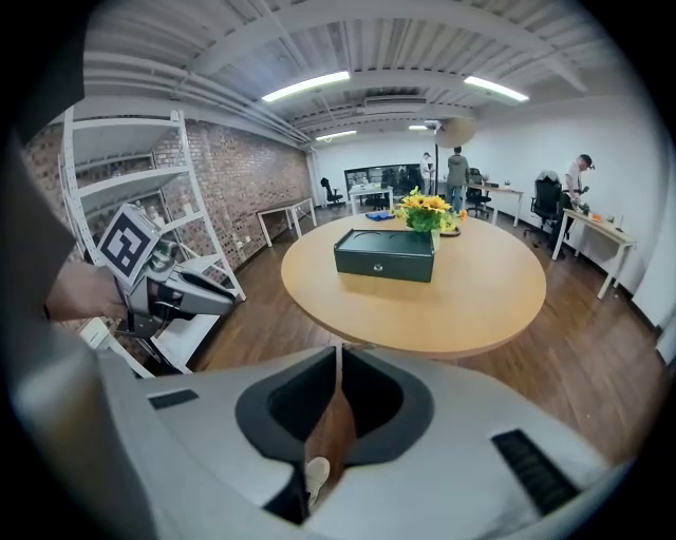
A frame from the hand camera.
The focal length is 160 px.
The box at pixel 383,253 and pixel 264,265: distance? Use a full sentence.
The box at pixel 383,253 and pixel 264,265 are 7.7 feet apart.
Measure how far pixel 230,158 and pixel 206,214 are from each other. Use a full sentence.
The distance from pixel 230,158 to pixel 206,214 is 5.7 feet.
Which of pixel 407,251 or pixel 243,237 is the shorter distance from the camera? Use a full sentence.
Of the two, pixel 407,251 and pixel 243,237, the one nearest the camera is pixel 407,251.
